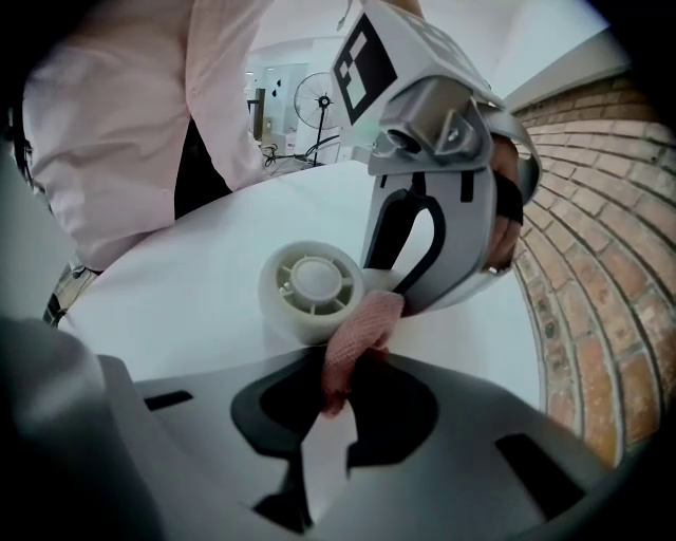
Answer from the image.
<question>What depth does the camera see the pink cloth at 357,343 at? (in centimetres) Number only.</question>
<answer>8.7</answer>
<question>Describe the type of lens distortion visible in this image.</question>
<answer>Strong fisheye, with dark corners</answer>
<question>Report the point-to-point distance between the surface at 423,347 and the surface at 278,222. (in centimetres) Number only.</question>
<answer>21.5</answer>
<question>hey which is further back, the surface at 423,347 or the surface at 293,352</question>
<answer>surface at 423,347</answer>
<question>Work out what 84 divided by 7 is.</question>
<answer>12</answer>
<question>If I'm looking through this camera, how far away is the surface at 271,361? (in centimetres) Number only.</question>
<answer>9.8</answer>
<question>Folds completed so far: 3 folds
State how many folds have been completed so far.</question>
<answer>3 folds have been completed so far.</answer>
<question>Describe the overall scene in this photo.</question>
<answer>Two grey grippers with black fingers are over a white table, with a piece of pink fabric between them and a round, pale, spoked object nearby. A person in a light pink shirt stands at the table. A brick wall is on the right and a fan stands in the background.</answer>
